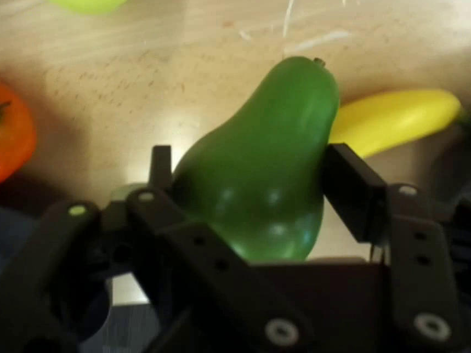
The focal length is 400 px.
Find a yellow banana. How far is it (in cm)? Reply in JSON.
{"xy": [390, 118], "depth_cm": 23.8}
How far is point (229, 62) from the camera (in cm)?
25.7
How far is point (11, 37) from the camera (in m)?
0.259
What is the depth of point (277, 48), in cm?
25.0
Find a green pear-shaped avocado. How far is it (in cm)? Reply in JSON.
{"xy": [247, 188], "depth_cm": 14.0}
